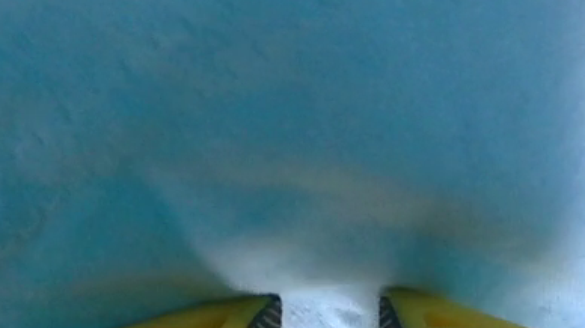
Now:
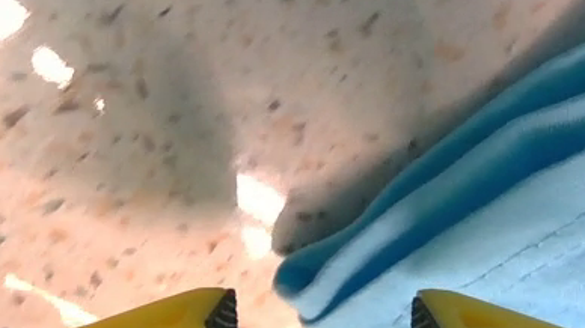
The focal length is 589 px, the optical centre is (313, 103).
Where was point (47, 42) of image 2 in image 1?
out of view
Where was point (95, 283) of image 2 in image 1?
out of view
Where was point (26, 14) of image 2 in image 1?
out of view
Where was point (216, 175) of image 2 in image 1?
out of view
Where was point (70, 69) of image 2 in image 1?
out of view
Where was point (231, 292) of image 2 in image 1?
on the gripper
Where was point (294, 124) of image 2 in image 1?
out of view
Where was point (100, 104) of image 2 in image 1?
out of view
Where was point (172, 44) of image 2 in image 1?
out of view
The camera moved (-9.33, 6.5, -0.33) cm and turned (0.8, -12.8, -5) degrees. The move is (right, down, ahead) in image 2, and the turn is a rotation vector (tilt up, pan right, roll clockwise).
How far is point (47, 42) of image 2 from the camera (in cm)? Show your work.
Same point in image 1: out of view, so can't triangulate
Estimated depth ≈ 8.8 cm
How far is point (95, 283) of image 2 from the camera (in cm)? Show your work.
Same point in image 1: out of view, so can't triangulate
Estimated depth ≈ 11.0 cm
